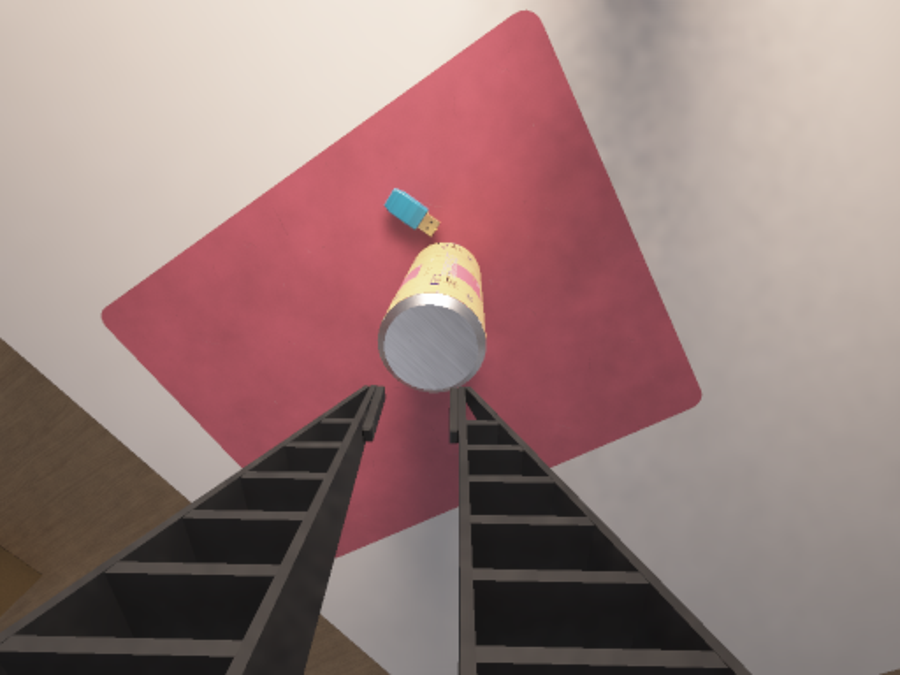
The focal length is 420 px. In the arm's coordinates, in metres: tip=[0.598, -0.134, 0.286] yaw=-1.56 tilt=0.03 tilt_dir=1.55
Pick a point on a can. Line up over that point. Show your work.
Can: pixel (436, 322)
Going straight down, the gripper lands at: (451, 240)
Offset right in the image ≈ -0.001 m
Offset up in the image ≈ -0.014 m
Image right, in the arm's axes = (cos(yaw), sin(yaw)) = (cos(-1.56), sin(-1.56)) = (0.011, -1.000)
Image up, in the arm's axes = (-sin(yaw), cos(yaw)) = (1.000, 0.011)
Move = offset right × image right + offset up × image up = -0.001 × (0.011, -1.000) + (-0.014) × (1.000, 0.011) = (-0.014, 0.001) m
New position = tip + move = (0.598, -0.134) + (-0.014, 0.001) = (0.584, -0.133) m
Length of the move = √((-0.014)² + 0.001²) = 0.014 m
Lined up to begin with (within 0.02 m)? 0.014 < 0.02, so yes
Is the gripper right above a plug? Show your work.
Plug: pixel (410, 211)
Going straight down, the gripper lands at: (451, 240)
Offset right in the image ≈ -0.029 m
Offset up in the image ≈ 0.021 m
Image right, in the arm's axes = (cos(yaw), sin(yaw)) = (cos(-1.56), sin(-1.56)) = (0.011, -1.000)
Image up, in the arm's axes = (-sin(yaw), cos(yaw)) = (1.000, 0.011)
Move = offset right × image right + offset up × image up = -0.029 × (0.011, -1.000) + 0.021 × (1.000, 0.011) = (0.021, 0.029) m
New position = tip + move = (0.598, -0.134) + (0.021, 0.029) = (0.619, -0.105) m
Length of the move = √(0.021² + 0.029²) = 0.036 m
Lined up (within 0.02 m)? 0.036 ≥ 0.02, so no
